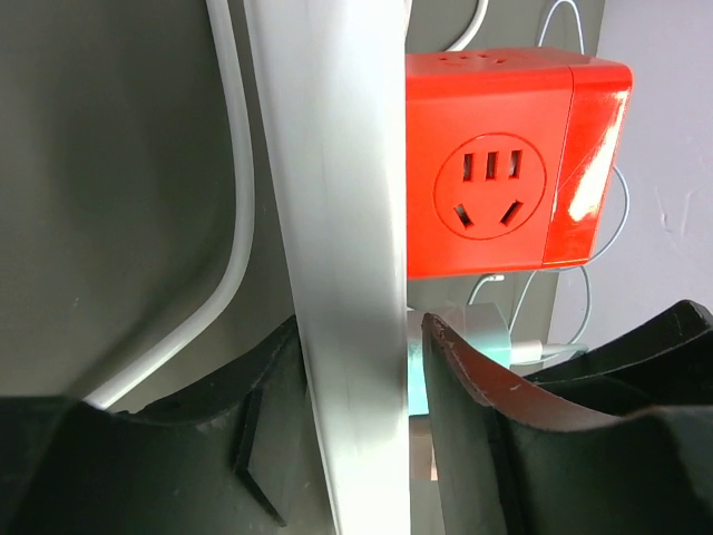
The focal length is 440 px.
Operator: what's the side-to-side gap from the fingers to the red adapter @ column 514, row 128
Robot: right 0.040 m
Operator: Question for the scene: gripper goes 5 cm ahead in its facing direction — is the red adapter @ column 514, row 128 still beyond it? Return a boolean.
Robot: false
